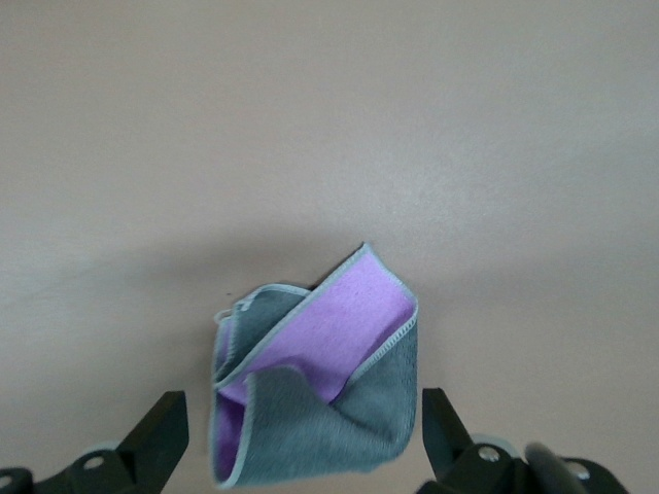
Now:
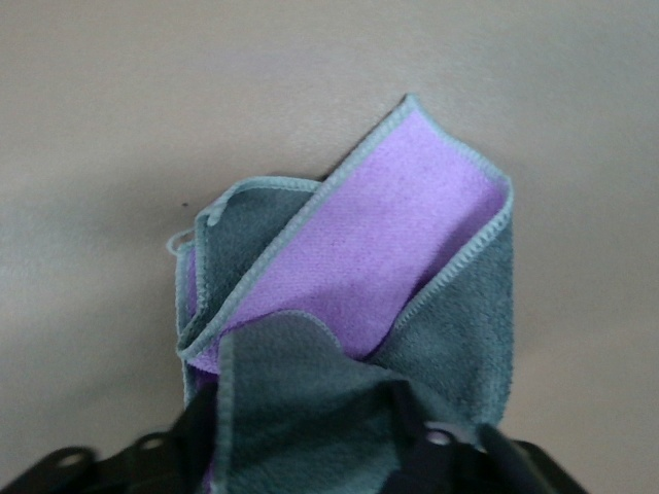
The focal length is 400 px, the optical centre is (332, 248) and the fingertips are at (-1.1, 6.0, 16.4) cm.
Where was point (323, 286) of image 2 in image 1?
[305, 353]
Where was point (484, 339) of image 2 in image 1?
[399, 392]
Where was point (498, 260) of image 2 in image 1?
[408, 346]
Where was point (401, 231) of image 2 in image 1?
[353, 324]
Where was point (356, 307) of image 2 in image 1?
[324, 368]
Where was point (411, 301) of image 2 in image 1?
[357, 368]
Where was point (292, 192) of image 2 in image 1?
[292, 295]
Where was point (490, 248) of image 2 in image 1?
[404, 339]
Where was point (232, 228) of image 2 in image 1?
[254, 312]
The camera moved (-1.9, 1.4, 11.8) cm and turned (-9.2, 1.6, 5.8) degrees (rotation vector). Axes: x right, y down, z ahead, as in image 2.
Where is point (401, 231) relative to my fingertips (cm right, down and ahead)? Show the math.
Match in image 1: (353, 324)
Lens distortion: small
Without the rotation = (353, 324) rotated by (9.2, -1.6, -5.8) degrees = (346, 257)
Parallax in x = 346 - 401 = -55 px
Pixels from centre = 346 - 332 = 14 px
Depth = (focal length * move right - pixels from centre * move ahead) / parallax = (400 * (-1.9) - 14 * 11.8) / (-55) = (-760 - 165.2) / (-55) = -925.2 / (-55) = 16.8 cm
Right of the camera = (x - centre x) * depth / focal length = (401 - 332) * 16.8 / 400 = 2.9 cm
Down from the camera = (y - centre y) * depth / focal length = (231 - 248) * 16.8 / 400 = -0.7 cm
Offset = (right, down, depth) - fingertips = (2.9, -0.7, 16.8) - (-1.1, 6.0, 16.4) = (4.0, -6.7, 0.4) cm
Would the fingertips close on that exact spot? no
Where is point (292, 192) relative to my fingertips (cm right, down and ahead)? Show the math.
Match in image 1: (292, 295)
Lens distortion: small
Without the rotation = (292, 295) rotated by (9.2, -1.6, -5.8) degrees = (283, 235)
Parallax in y = 235 - 192 = 43 px
Pixels from centre = 235 - 248 = -13 px
Depth = (focal length * move down - pixels from centre * move ahead) / parallax = (400 * 1.4 - (-13) * 11.8) / 43 = (560 - (-153.4)) / 43 = 713.4 / 43 = 16.6 cm
Right of the camera = (x - centre x) * depth / focal length = (292 - 332) * 16.6 / 400 = -1.7 cm
Down from the camera = (y - centre y) * depth / focal length = (192 - 248) * 16.6 / 400 = -2.3 cm
Offset = (right, down, depth) - fingertips = (-1.7, -2.3, 16.6) - (-1.1, 6.0, 16.4) = (-0.6, -8.3, 0.2) cm
Would the fingertips close on that exact spot? no
